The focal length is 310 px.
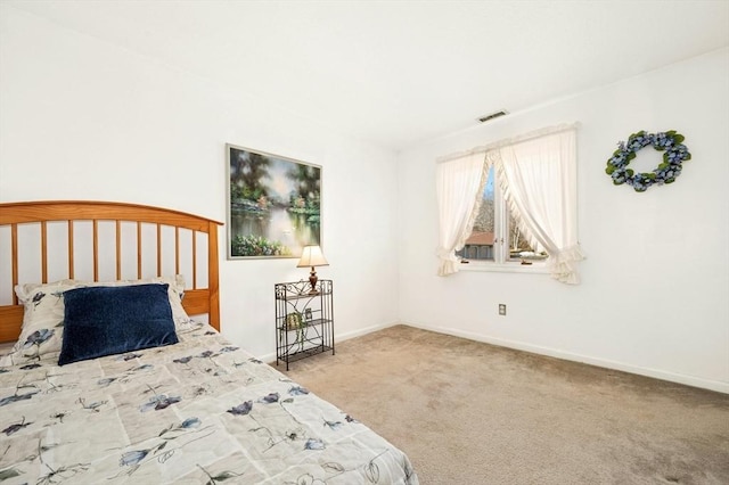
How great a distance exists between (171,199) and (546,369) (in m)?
3.48

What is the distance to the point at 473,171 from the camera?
367 cm

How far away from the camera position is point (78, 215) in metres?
2.00

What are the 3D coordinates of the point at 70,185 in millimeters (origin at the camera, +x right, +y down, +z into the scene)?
(-1930, -377, 2047)

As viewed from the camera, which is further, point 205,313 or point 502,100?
point 502,100

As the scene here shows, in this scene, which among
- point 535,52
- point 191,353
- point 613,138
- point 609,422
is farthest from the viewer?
point 613,138

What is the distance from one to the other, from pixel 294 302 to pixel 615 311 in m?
3.02

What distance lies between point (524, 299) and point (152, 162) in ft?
12.0

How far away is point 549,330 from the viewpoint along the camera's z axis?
3.13 m

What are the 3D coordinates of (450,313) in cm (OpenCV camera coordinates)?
(108, 89, 391)

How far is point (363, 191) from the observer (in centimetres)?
408

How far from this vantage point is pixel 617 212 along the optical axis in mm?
2770

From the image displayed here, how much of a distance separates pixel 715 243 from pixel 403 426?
8.86 ft

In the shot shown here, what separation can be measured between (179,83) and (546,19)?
8.86 ft

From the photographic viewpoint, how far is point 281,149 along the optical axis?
3.18m

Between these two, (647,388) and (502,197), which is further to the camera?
(502,197)

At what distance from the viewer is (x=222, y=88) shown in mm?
2752

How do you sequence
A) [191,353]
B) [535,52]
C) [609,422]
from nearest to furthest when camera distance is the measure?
[191,353], [609,422], [535,52]

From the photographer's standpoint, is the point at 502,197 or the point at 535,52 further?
the point at 502,197

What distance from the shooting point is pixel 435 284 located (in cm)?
407

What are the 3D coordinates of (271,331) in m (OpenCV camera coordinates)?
(-0.91, 0.88, 3.08)

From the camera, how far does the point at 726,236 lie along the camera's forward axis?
2322 mm

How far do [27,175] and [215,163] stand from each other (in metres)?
1.15
